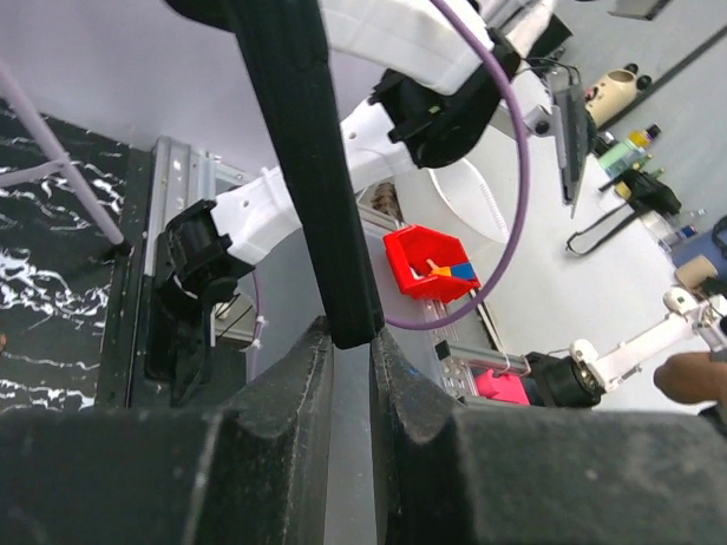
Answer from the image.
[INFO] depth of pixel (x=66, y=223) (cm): 51.4
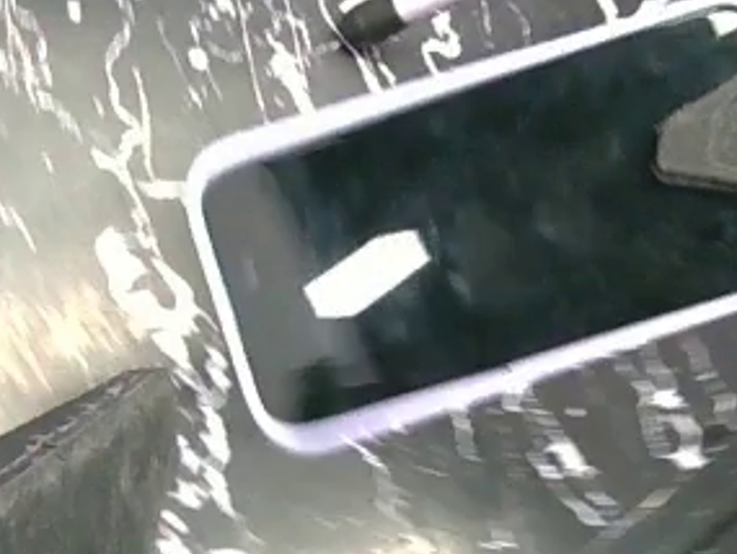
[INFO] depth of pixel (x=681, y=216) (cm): 23.6
